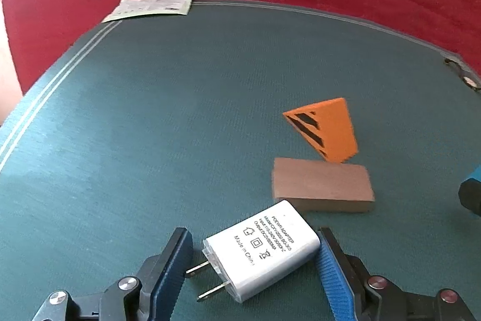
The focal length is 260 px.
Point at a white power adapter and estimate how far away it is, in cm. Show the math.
Position in the image: (262, 250)
Edge pixels: (235, 224), (267, 287)
Size in the image = sqrt((267 - 235)^2 + (287 - 224)^2) = 71 px
Real size: about 2.9 cm
Depth = focal length * real size / size in the image = 260 * 2.9 / 71 = 10.6 cm
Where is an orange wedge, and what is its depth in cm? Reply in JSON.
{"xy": [326, 129], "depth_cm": 16.5}
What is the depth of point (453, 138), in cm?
21.4
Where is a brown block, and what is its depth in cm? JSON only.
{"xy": [322, 183], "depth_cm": 14.2}
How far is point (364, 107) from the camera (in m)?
0.221
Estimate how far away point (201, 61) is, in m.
0.242
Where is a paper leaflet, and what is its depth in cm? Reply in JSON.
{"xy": [151, 6], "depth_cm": 34.7}
